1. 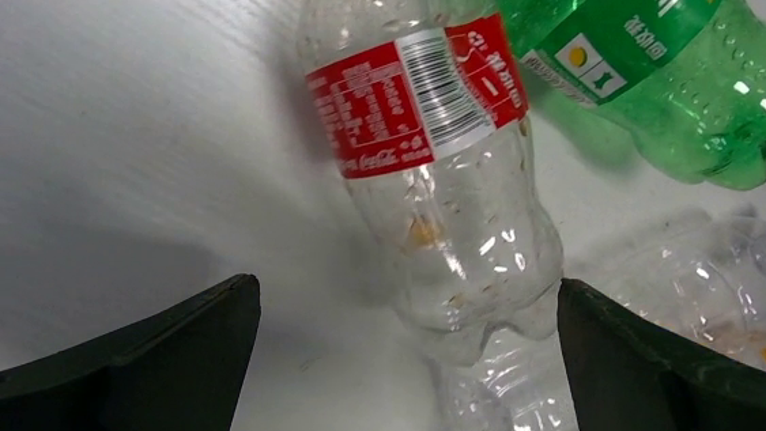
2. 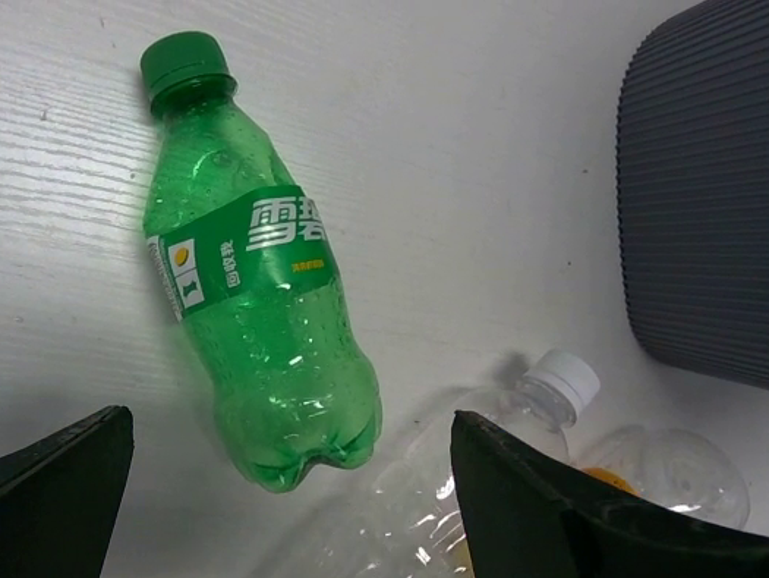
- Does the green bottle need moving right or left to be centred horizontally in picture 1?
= left
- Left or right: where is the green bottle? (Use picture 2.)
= left
